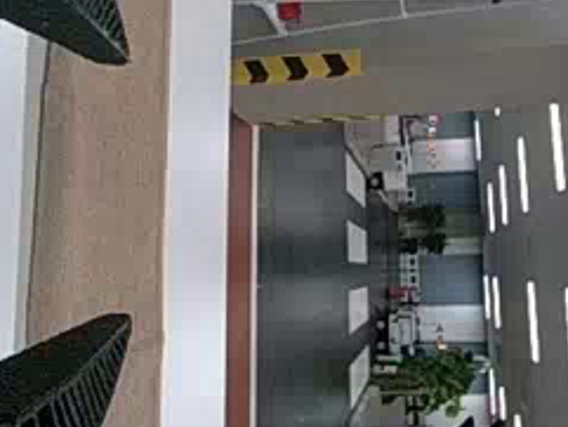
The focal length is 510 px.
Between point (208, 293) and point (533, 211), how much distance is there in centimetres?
813.8

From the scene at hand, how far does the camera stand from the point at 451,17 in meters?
2.113

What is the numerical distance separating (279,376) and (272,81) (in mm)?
2225

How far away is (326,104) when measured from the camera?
275.0 cm

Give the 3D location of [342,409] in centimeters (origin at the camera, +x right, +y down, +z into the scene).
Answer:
(68.6, 223.7, 593.9)

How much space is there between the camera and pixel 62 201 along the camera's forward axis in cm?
38.8

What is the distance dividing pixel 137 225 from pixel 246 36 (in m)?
2.038

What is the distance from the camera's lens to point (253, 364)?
127.13 inches

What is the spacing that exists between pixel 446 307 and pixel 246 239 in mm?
10184

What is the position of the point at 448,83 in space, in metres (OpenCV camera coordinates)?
(0.804, -0.632, 2.403)

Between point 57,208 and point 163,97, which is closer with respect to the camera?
point 57,208

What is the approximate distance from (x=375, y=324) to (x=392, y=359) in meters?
0.731

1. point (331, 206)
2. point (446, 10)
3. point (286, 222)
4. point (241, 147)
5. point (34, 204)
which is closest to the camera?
point (34, 204)

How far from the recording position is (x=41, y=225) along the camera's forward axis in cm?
38.0

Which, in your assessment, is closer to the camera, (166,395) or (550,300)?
(166,395)

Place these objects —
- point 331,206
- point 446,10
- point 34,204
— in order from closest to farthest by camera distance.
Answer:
point 34,204 < point 446,10 < point 331,206

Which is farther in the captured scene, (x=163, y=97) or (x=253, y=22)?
(x=253, y=22)

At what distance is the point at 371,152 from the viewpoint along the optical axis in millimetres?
8564

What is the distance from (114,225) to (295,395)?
3935 mm

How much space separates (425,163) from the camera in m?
12.635

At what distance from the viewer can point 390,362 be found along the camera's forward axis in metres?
9.163

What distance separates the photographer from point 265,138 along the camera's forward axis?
11.807 feet

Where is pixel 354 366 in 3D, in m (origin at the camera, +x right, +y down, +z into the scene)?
(0.962, 2.052, 6.928)
